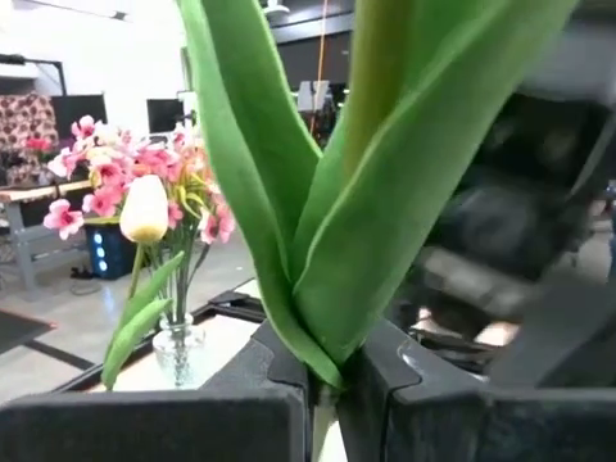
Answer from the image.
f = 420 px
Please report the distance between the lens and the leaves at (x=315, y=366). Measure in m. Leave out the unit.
0.07
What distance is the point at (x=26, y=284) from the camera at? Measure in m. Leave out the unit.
3.12
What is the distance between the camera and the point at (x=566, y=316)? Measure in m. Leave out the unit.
0.12
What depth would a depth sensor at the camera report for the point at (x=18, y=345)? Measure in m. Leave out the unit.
2.45
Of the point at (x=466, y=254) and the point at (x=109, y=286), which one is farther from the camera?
point at (x=109, y=286)
